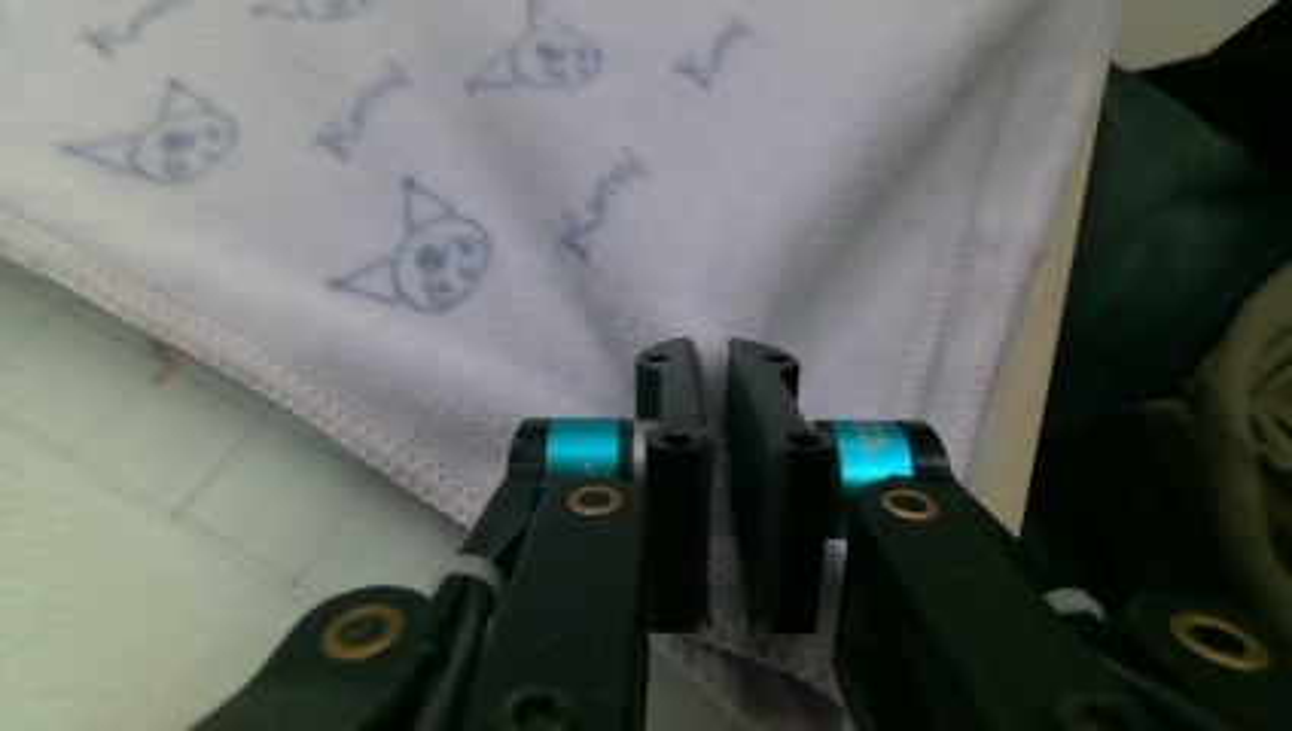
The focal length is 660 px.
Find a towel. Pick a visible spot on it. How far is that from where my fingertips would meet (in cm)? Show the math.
Where the fingertips would meet: at (702, 409), depth: about 11.4 cm
Towel: at (458, 184), depth: about 13.0 cm
Ahead = object depth - fingertip depth = 13.0 - 11.4 = 1.6 cm
Right of the fingertips: about -4.7 cm
Down from the fingertips: about -4.3 cm
Total distance = sqrt(ahead^2 + right^2 + down^2) = sqrt(1.6^2 + (-4.7)^2 + (-4.3)^2) = 6.6 cm
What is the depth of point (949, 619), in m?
0.055
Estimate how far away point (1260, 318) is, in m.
0.220
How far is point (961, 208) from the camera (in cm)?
15.5
